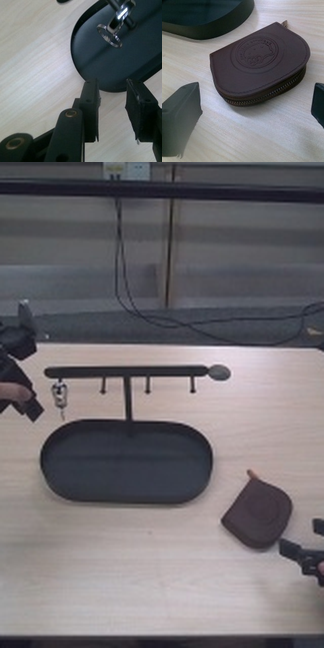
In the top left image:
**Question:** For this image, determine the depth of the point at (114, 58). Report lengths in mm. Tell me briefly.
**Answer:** 268mm, roughly.

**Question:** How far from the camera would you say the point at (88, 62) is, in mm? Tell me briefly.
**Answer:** 270mm or so.

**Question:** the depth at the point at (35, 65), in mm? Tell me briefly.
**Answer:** 275mm or so.

